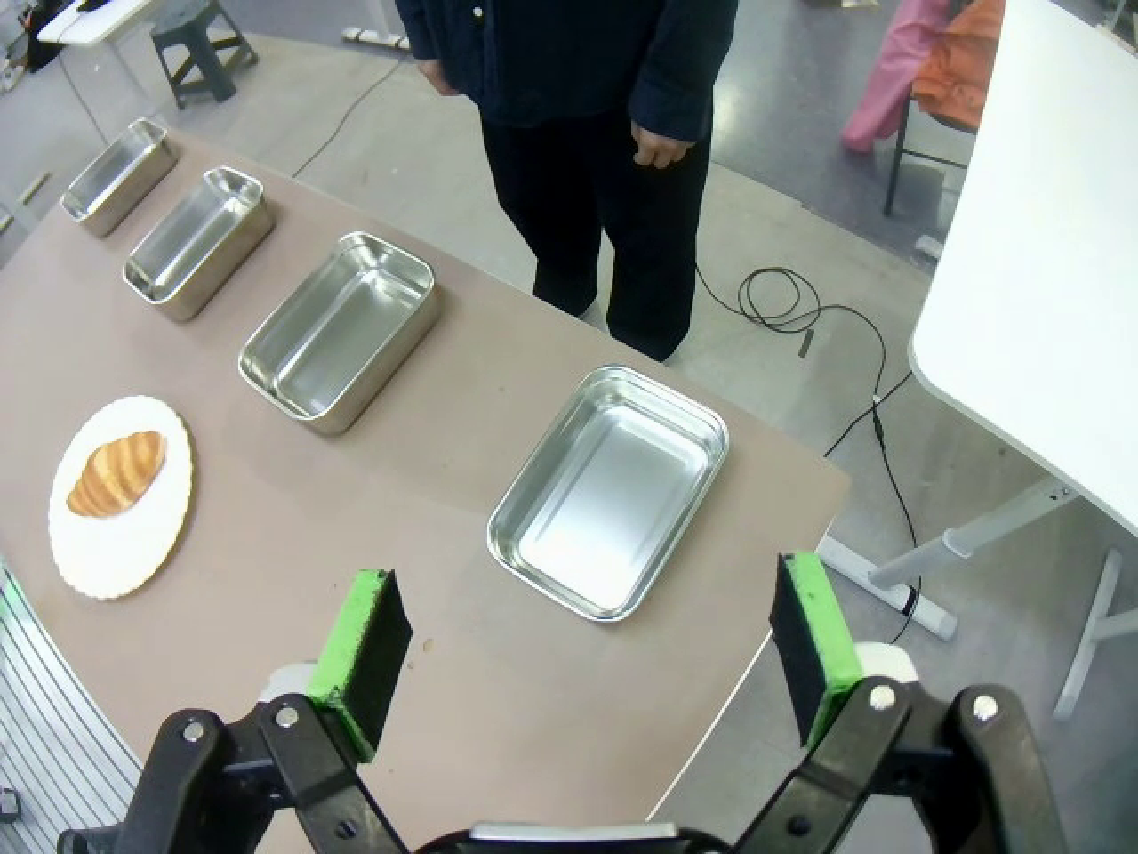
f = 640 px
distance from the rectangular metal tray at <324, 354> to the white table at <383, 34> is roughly 2.370 m
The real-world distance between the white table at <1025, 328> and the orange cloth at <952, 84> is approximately 1.234 m.
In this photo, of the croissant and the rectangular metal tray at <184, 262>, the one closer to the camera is the croissant.
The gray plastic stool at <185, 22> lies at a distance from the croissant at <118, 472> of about 2.308 m.
